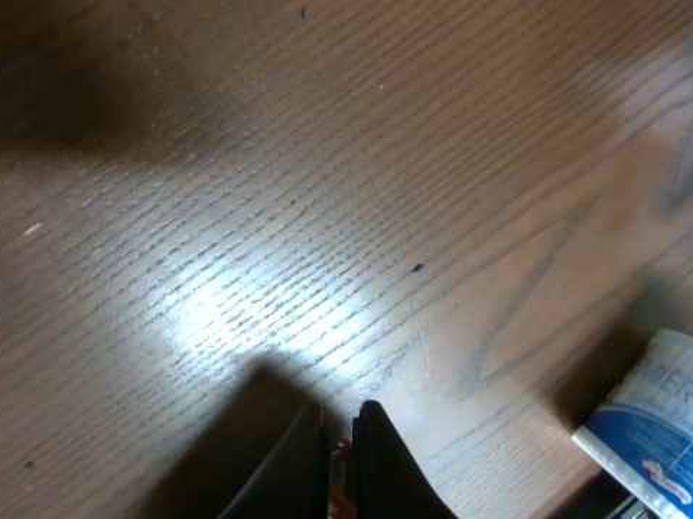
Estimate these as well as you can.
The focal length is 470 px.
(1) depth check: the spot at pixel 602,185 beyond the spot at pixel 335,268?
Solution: yep
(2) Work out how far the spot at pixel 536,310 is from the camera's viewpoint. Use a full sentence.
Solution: The spot at pixel 536,310 is at a depth of 23.3 cm.
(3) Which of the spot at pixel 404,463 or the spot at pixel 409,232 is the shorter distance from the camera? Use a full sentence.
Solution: Checking the spot at pixel 404,463 against the spot at pixel 409,232, the one with less depth is the spot at pixel 404,463.
